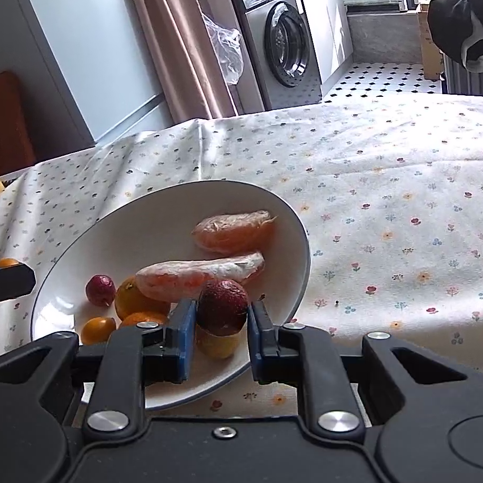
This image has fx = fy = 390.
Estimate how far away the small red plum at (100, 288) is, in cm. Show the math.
Actual size ≈ 2.5 cm
Edges: (100, 274), (100, 307)
Size in the image = 307 - 274 = 33 px
Depth = focal length × actual size / size in the image = 390 × 2.5 / 33 = 29.5 cm
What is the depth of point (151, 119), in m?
1.221
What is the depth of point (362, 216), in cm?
29.7
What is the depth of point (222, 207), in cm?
31.5
